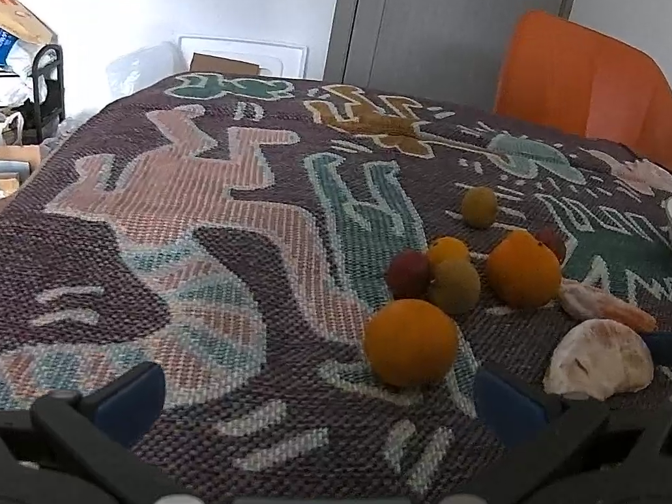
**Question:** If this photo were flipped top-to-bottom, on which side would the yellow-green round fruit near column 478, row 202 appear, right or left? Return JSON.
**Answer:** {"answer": "right"}

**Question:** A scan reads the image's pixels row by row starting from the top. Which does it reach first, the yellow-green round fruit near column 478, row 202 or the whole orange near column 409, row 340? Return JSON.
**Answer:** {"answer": "the yellow-green round fruit"}

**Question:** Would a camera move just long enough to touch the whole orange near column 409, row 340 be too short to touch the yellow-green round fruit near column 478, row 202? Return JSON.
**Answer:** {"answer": "yes"}

